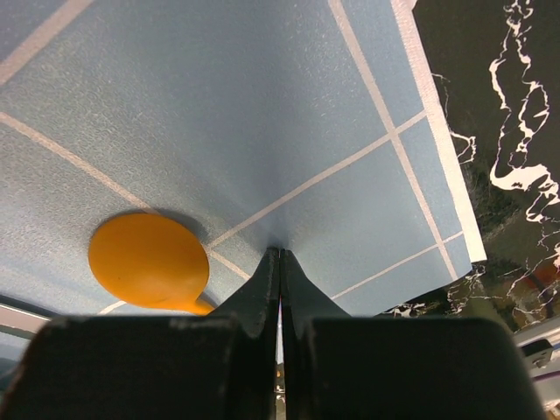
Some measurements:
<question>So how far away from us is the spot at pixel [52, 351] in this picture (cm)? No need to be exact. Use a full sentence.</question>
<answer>In camera coordinates, the spot at pixel [52, 351] has a depth of 3 centimeters.</answer>
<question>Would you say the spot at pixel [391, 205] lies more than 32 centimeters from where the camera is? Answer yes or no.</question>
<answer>no</answer>
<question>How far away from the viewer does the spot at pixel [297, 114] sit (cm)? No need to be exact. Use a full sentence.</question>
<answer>Measured from the camera, the spot at pixel [297, 114] is 11 centimeters away.</answer>
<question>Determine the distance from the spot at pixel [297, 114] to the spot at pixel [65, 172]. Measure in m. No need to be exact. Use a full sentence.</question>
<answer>The direct distance between the spot at pixel [297, 114] and the spot at pixel [65, 172] works out to 0.07 meters.</answer>
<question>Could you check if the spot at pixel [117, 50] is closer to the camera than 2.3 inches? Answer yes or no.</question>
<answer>no</answer>
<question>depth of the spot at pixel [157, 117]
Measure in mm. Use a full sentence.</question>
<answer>The camera is separated from the spot at pixel [157, 117] by 96 millimeters.</answer>
